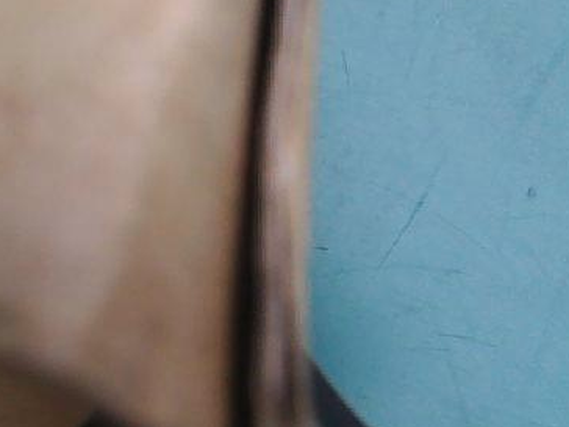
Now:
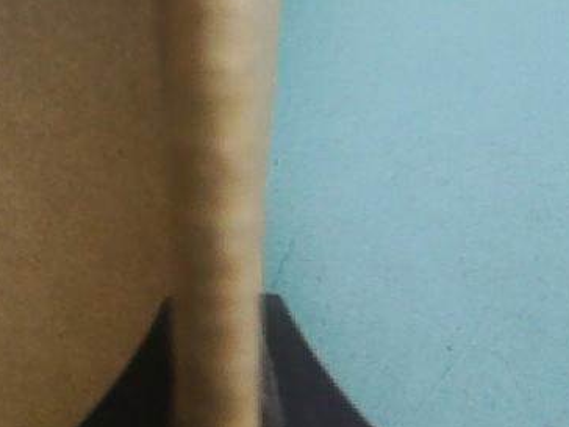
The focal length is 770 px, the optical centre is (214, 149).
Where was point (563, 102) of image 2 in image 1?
out of view
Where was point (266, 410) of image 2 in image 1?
on the gripper
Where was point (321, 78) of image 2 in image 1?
out of view
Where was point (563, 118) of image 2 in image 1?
out of view
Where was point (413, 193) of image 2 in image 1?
out of view
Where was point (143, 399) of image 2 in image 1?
on the gripper
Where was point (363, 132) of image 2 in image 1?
out of view
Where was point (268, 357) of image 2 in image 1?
on the gripper
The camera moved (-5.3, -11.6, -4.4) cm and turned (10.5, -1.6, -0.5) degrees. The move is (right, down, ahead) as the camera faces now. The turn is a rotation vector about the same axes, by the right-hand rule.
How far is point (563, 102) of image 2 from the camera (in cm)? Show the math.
Match in image 1: out of view, so can't triangulate
Estimated depth ≈ 36.4 cm
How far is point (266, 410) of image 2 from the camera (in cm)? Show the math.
Match in image 1: it moves with the camera, so can't triangulate
Estimated depth ≈ 8.8 cm
